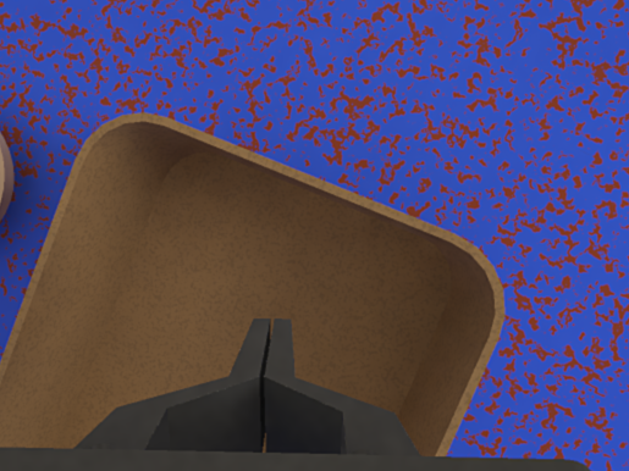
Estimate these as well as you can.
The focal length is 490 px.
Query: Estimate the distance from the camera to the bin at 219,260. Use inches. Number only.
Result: 10.8
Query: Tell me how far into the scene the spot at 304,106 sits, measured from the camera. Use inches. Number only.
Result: 10.7
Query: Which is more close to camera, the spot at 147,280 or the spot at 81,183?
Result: spot at 81,183
